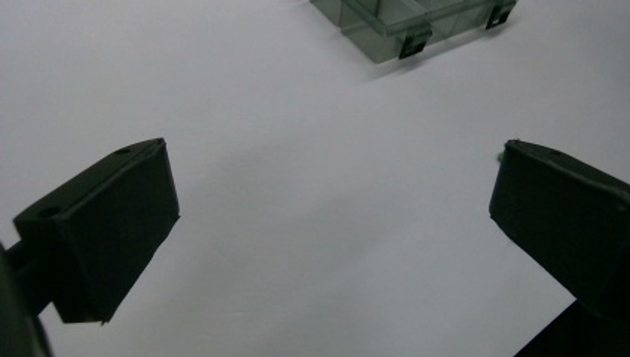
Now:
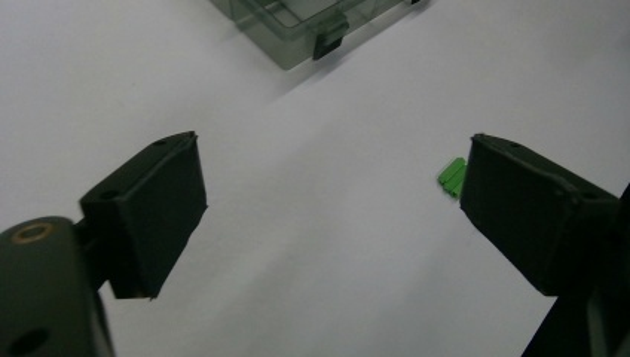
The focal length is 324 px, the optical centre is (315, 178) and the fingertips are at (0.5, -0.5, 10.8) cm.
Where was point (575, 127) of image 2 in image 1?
out of view
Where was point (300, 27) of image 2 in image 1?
[395, 27]
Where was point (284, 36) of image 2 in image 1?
[382, 32]
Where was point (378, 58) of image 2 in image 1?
[452, 65]
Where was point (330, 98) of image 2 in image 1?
[409, 88]
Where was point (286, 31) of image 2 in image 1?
[384, 28]
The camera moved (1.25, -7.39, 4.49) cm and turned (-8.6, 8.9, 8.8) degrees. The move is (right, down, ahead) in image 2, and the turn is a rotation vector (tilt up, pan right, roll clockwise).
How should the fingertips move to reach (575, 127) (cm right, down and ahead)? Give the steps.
Same point in image 1: out of view, so can't triangulate
Estimated depth ~ 25.9 cm
Right of the camera ~ 21.1 cm
Down from the camera ~ -4.2 cm
Offset = (right, down, depth) - fingertips = (21.1, -4.2, 25.9) - (0.5, -0.5, 10.8) = (20.6, -3.7, 15.1) cm
Is that point where the fingertips would close? no
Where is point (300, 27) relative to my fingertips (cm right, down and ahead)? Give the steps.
Same point in image 1: (395, 27)
Lens distortion: small
Without the rotation = (395, 27) rotated by (8.6, -8.9, -8.8) degrees = (319, -41)
Shift in y = -41 - 27 = -68 px
Pixels from centre = -41 - 178 = -219 px
Depth = (focal length * move down - pixels from centre * move ahead) / shift = (324 * (-7.39) - (-219) * 4.49) / (-68) = (-2394.36 - (-983.31)) / (-68) = -1411.05 / (-68) = 20.8 cm
Right of the camera = (x - centre x) * depth / focal length = (300 - 315) * 20.8 / 324 = -1.0 cm
Down from the camera = (y - centre y) * depth / focal length = (27 - 178) * 20.8 / 324 = -9.7 cm
Offset = (right, down, depth) - fingertips = (-1.0, -9.7, 20.8) - (0.5, -0.5, 10.8) = (-1.5, -9.2, 10.0) cm
Is that point where the fingertips would close? no
